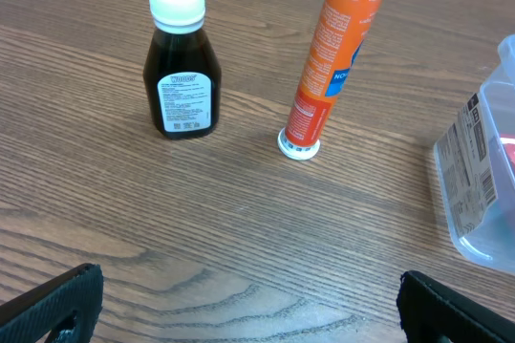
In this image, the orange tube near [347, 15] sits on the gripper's right.
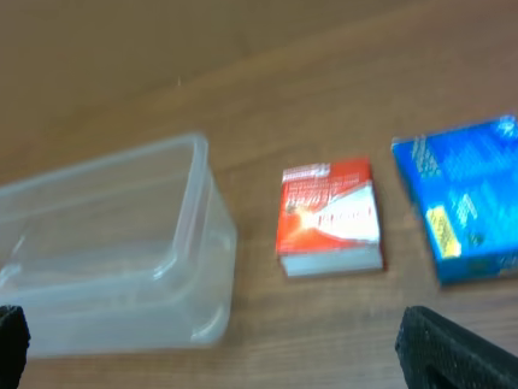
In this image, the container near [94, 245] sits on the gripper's left.
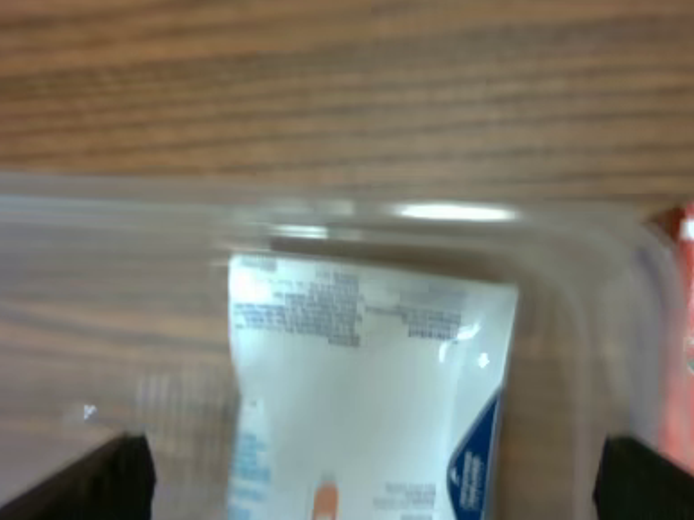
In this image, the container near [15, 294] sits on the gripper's left.
